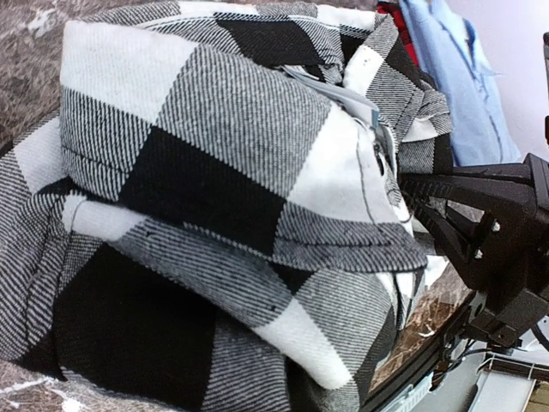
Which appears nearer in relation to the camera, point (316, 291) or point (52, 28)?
point (316, 291)

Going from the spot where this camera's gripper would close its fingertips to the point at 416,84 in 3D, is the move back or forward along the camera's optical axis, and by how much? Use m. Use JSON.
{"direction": "forward", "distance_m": 0.038}

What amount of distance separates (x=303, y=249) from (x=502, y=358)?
89.2cm

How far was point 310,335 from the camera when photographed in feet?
0.219

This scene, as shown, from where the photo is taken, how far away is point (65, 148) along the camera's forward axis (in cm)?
6.0

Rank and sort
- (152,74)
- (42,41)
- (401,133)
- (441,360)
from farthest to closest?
(441,360), (42,41), (401,133), (152,74)

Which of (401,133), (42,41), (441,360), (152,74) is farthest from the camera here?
(441,360)

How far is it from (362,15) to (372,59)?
3.5 cm

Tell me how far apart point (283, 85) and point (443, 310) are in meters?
0.512

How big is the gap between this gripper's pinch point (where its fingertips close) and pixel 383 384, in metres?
0.352

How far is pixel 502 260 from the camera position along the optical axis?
11.6cm

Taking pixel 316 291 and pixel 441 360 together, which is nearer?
pixel 316 291

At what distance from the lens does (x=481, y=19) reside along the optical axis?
18.10 inches

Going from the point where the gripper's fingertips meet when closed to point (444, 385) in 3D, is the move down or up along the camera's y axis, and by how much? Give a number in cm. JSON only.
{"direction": "down", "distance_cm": 31.4}

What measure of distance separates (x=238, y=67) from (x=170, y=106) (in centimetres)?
1.8

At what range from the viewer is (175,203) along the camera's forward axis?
64 millimetres

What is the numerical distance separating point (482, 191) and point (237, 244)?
0.400ft

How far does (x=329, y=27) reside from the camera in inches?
4.99

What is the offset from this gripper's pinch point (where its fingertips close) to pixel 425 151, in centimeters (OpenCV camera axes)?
(8.3, -8.4, 4.8)

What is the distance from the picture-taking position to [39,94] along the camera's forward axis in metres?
0.156

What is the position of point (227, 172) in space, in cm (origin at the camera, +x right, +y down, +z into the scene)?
(-0.9, -0.8, 6.5)

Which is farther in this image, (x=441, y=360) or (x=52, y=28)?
(x=441, y=360)

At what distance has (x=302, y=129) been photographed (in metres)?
0.065

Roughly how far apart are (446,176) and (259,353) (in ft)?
0.445

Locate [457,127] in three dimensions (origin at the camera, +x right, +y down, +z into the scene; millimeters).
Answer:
(192, -80, 246)

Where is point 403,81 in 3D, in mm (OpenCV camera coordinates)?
(70, -64, 130)

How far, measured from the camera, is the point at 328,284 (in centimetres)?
7.1
